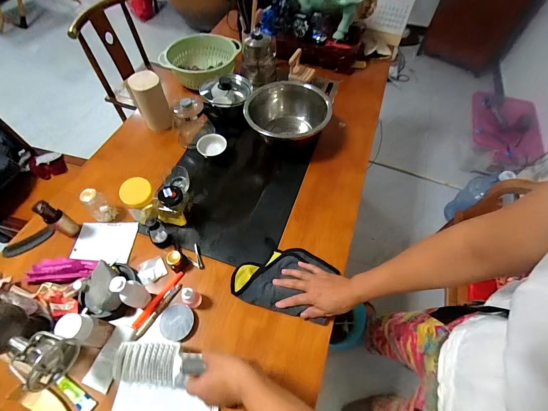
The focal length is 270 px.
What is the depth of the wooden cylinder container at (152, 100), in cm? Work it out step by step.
Endpoints: (138, 71), (166, 130)
Actual size ~ 19.3 cm
Size in the image = sqrt((166 - 138)**2 + (130 - 71)**2) = 65 px
Distance from the camera = focal length * actual size / size in the image = 270 * 19.3 / 65 = 80.2 cm
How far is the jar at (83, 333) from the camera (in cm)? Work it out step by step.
Endpoints: (57, 320), (108, 339)
Actual size ~ 10.1 cm
Size in the image = sqrt((108 - 57)**2 + (339 - 320)**2) = 54 px
Distance from the camera = focal length * actual size / size in the image = 270 * 10.1 / 54 = 50.5 cm
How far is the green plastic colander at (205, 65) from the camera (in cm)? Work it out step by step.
Endpoints: (171, 72), (237, 40)
Actual size ~ 26.4 cm
Size in the image = sqrt((237 - 171)**2 + (72 - 40)**2) = 73 px
Distance from the camera = focal length * actual size / size in the image = 270 * 26.4 / 73 = 97.6 cm
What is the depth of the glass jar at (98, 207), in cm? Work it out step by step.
Endpoints: (82, 190), (113, 221)
Actual size ~ 11.0 cm
Size in the image = sqrt((113 - 82)**2 + (221 - 190)**2) = 44 px
Distance from the camera = focal length * actual size / size in the image = 270 * 11.0 / 44 = 67.5 cm
